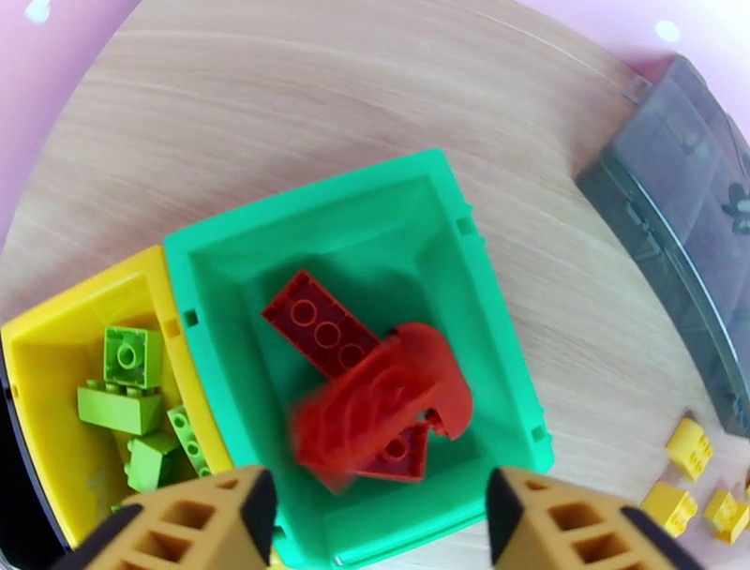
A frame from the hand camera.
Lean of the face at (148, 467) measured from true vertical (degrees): 89 deg
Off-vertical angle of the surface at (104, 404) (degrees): 89 deg
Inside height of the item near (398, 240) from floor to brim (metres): 0.077 m
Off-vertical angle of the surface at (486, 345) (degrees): 5 deg
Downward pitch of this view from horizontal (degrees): 81 deg
